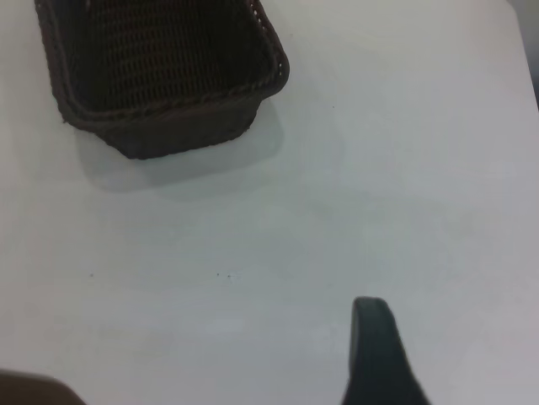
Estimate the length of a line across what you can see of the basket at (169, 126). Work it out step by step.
Real size: about 18.6 cm
Edges: (50, 79), (287, 79)
Size in pixels = 287 - 50 = 237 px
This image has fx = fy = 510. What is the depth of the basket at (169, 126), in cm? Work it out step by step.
Depth = focal length * real size / size in pixels = 510 * 18.6 / 237 = 40.0 cm
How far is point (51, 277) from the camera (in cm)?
43.7
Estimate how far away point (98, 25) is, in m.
0.560
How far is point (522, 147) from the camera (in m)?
0.562
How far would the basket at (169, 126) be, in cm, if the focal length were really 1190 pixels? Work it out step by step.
Depth = focal length * real size / size in pixels = 1190 * 18.6 / 237 = 93.4 cm
